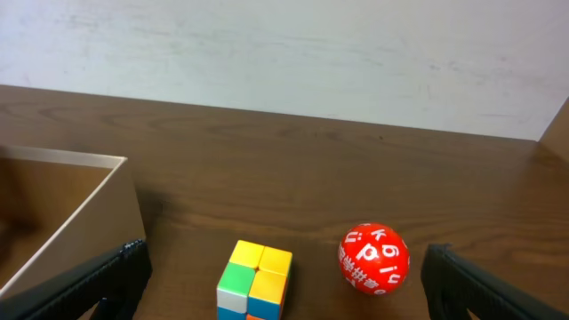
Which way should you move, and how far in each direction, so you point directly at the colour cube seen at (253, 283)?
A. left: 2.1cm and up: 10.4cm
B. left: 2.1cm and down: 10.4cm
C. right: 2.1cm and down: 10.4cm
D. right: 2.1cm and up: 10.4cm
B.
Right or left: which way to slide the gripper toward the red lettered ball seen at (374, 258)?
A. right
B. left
A.
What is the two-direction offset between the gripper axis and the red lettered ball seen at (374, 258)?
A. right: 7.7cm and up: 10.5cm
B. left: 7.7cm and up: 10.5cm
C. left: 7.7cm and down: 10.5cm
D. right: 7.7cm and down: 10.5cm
D.
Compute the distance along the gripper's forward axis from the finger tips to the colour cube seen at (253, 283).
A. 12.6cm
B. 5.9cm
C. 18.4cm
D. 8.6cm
D.
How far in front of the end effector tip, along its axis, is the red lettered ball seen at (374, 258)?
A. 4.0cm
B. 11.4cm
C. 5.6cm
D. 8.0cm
B.
